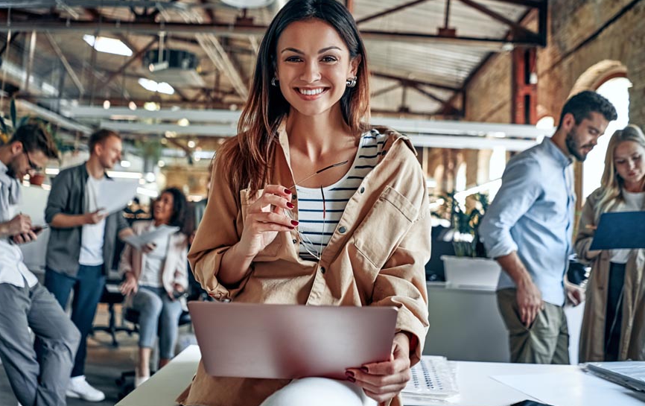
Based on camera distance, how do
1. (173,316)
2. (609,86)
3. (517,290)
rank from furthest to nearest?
(609,86) > (173,316) > (517,290)

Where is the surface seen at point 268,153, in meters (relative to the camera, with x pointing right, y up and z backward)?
(-0.13, 0.12, -1.41)

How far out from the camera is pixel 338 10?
1.37 meters

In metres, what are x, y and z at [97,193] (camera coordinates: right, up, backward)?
(-1.54, 0.07, -3.87)

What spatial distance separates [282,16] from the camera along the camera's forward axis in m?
1.37

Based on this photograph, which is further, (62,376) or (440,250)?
(440,250)

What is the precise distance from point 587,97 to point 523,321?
3.41ft

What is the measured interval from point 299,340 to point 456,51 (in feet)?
31.0

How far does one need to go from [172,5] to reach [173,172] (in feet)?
46.3

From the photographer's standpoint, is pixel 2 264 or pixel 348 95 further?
pixel 2 264

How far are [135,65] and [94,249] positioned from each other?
842cm

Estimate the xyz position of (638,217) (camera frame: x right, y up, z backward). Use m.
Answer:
(1.33, -0.06, -2.43)

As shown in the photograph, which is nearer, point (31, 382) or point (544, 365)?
point (544, 365)

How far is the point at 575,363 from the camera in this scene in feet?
11.4

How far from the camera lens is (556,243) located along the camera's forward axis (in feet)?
8.43

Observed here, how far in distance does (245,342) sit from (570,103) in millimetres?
2168

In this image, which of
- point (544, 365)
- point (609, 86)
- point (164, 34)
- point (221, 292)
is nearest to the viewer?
point (221, 292)

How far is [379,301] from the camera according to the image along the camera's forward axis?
128cm

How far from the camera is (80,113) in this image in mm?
6445

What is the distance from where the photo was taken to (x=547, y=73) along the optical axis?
7762mm

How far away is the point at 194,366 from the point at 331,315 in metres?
0.81

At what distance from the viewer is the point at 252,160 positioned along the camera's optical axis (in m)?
1.39

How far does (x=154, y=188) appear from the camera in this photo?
43.6 feet
